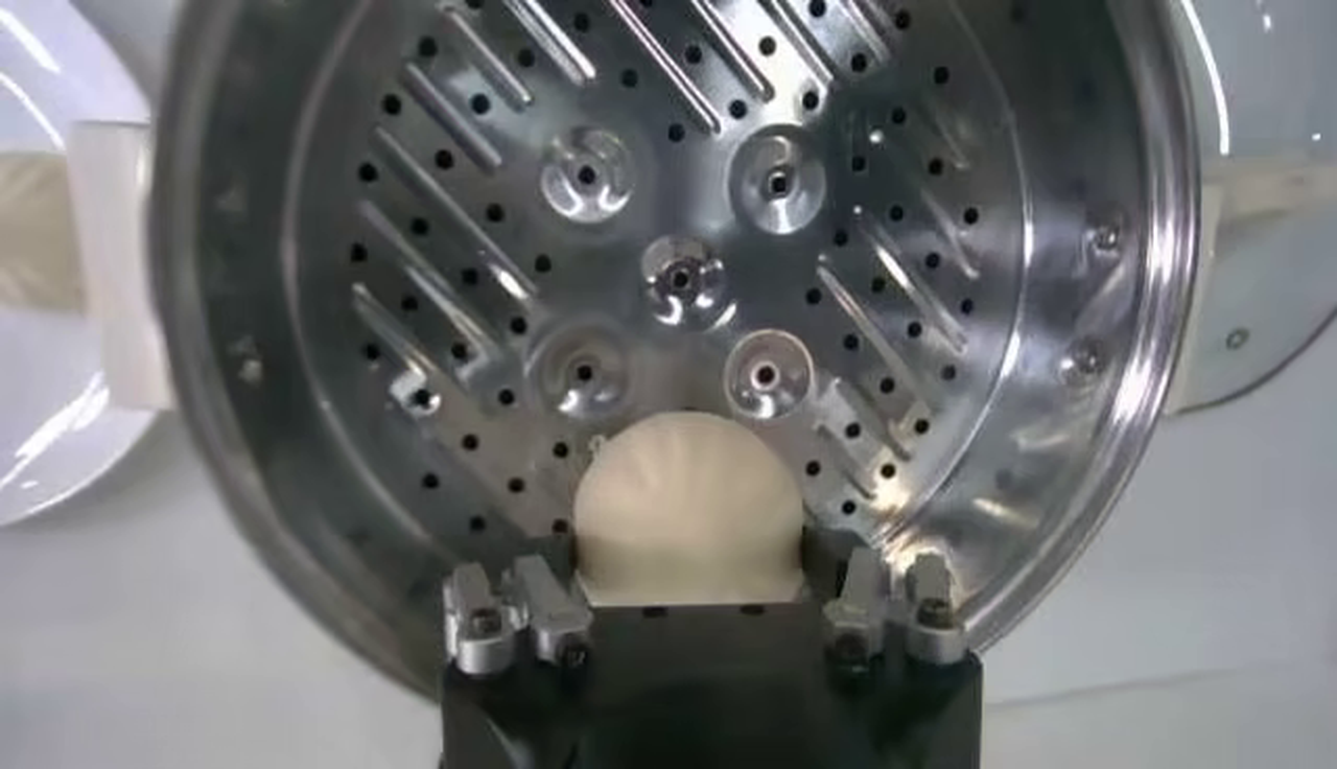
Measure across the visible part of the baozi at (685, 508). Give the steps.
Real span ≈ 7.8 cm
Endpoints: (573, 508), (803, 508)
Apparent span = 803 − 573 = 230 px
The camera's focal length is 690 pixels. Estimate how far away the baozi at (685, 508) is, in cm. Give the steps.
Distance from the camera = focal length × real span / apparent span = 690 × 7.8 / 230 = 23.4 cm
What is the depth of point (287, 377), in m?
0.232
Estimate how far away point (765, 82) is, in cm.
25.6
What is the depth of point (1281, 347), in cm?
48.6
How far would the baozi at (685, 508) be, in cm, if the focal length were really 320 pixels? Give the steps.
Distance from the camera = focal length × real span / apparent span = 320 × 7.8 / 230 = 10.9 cm
